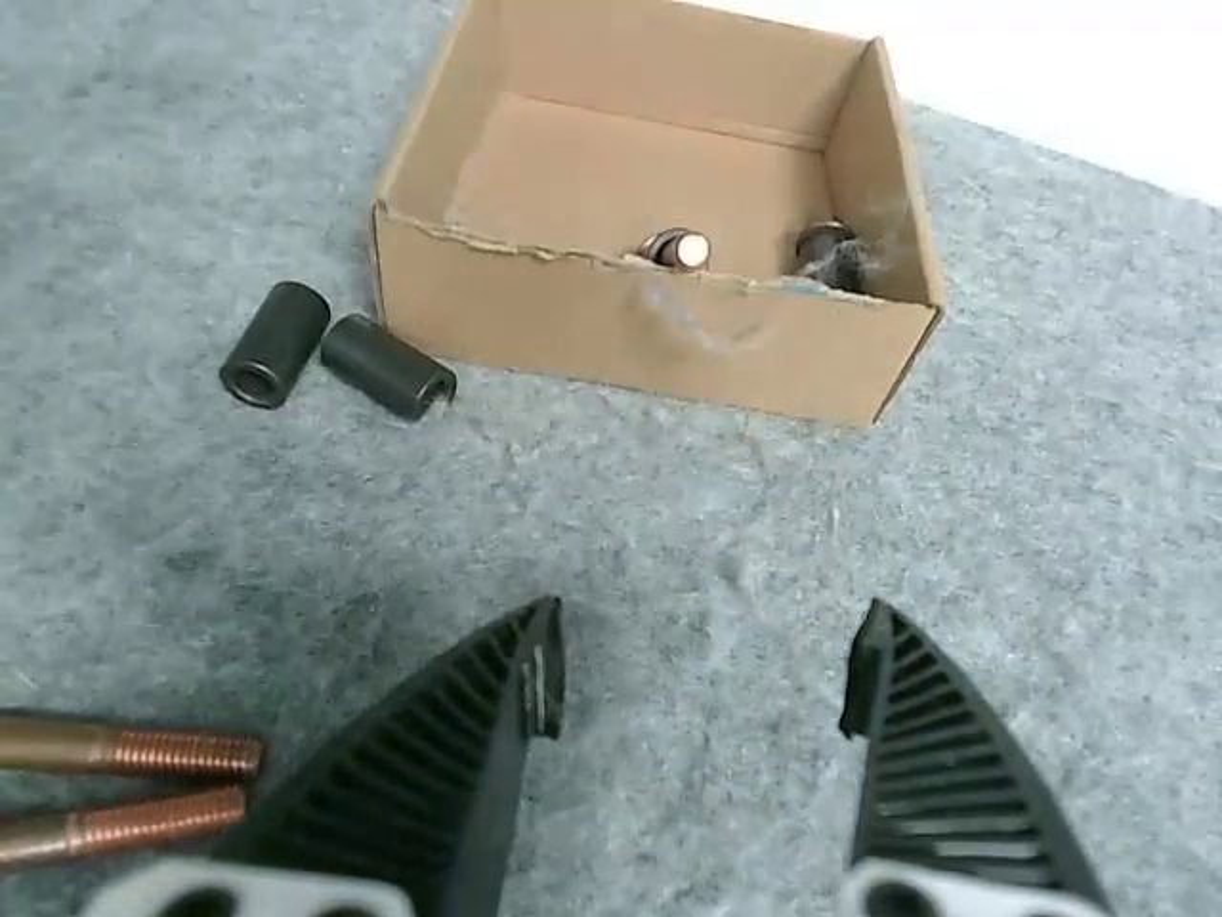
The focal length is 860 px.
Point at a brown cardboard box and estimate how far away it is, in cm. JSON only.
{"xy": [575, 128], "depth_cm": 33.9}
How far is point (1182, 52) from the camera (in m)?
0.358
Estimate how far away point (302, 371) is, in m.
0.242
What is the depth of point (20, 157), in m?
0.279
